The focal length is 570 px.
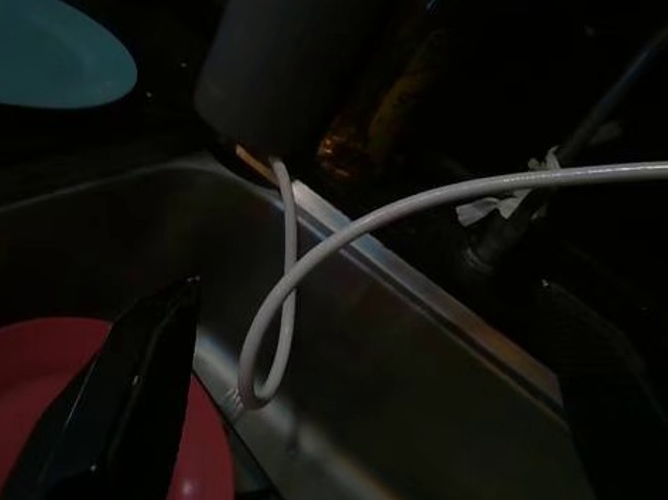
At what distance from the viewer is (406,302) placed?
0.47 metres

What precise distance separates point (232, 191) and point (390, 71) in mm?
169

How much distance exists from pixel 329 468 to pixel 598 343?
0.49 m

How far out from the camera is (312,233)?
1.600 feet

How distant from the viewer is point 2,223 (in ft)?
1.13

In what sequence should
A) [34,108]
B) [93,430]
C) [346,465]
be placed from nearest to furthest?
[93,430]
[34,108]
[346,465]

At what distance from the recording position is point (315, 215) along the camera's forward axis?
1.608 ft

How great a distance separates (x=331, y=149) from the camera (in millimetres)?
511

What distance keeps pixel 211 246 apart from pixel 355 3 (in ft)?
0.78

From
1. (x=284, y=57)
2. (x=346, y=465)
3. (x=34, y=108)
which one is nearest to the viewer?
(x=34, y=108)

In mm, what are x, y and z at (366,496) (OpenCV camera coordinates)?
(29, 222, 534)

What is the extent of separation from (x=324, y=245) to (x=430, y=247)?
16.1 centimetres

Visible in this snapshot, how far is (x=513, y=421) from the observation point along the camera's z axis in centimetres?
46.6

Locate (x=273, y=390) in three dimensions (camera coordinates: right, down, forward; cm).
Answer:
(-4.5, 10.3, 43.2)

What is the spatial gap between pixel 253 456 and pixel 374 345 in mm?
148

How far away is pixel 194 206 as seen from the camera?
484 mm

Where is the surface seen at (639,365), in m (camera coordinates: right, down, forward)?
(0.042, 0.016, 0.081)

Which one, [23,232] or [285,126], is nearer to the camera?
[23,232]

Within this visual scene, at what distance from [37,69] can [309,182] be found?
0.23 meters

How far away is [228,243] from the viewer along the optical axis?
50.7 cm

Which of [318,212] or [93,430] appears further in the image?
[318,212]

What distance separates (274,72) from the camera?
442mm
